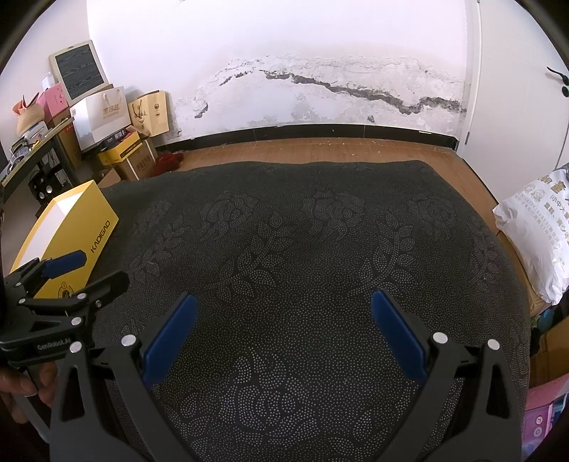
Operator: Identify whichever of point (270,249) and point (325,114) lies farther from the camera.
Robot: point (325,114)
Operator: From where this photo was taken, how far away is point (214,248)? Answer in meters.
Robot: approximately 0.28 m
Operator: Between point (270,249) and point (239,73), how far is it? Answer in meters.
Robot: approximately 1.41 m
